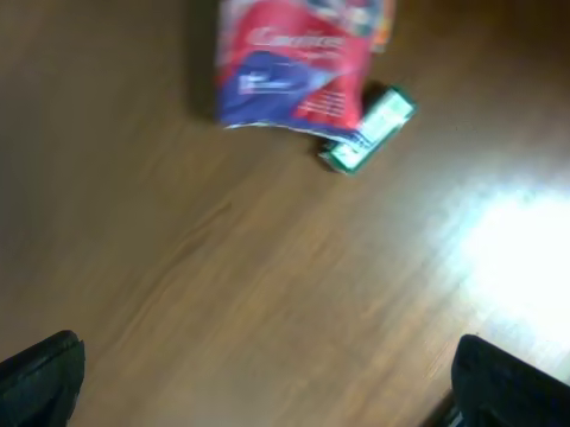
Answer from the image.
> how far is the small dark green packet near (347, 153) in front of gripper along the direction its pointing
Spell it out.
twenty-nine centimetres
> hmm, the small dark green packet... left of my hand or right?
right
